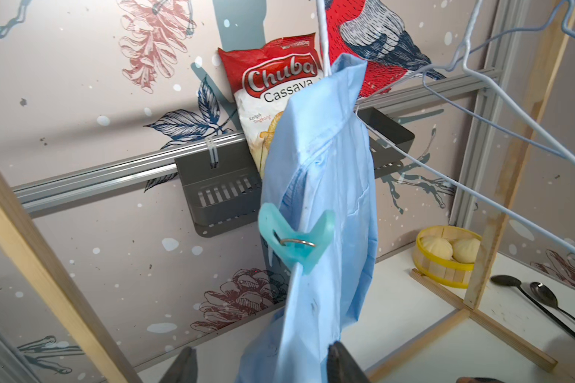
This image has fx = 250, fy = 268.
<question>Is the teal clothespin at 298,247 displaced by more than 5 centimetres from the gripper's pointing axis?</question>
<answer>no</answer>
<question>In the camera's frame, what displacement brings the light blue shirt at 320,167 to where the teal clothespin at 298,247 is? Give left/right, up/down and forward/back. I need it in cm. Round it. Count right and down and forward as positive.</question>
<answer>-2, +4, -3</answer>
